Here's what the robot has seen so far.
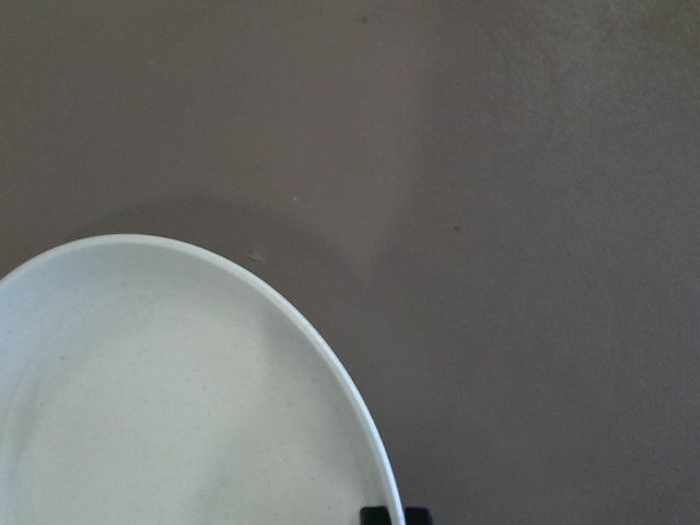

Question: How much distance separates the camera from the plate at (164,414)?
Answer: 19.7 centimeters

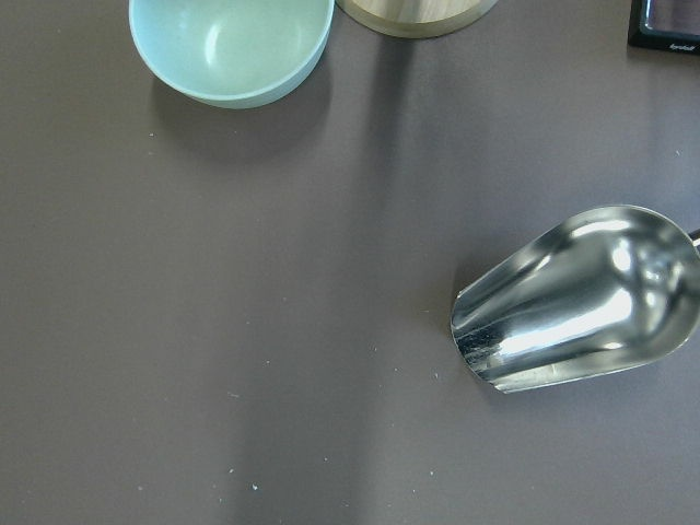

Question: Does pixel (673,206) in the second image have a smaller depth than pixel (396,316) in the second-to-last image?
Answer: no

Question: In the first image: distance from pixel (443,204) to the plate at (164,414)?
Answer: 13.7 centimeters

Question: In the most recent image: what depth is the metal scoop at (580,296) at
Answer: 32.8 centimeters

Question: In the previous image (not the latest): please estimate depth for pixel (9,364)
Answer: 20.6 centimeters

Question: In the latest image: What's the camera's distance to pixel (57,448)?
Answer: 35.6 centimeters

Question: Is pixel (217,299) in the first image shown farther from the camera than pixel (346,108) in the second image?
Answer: no

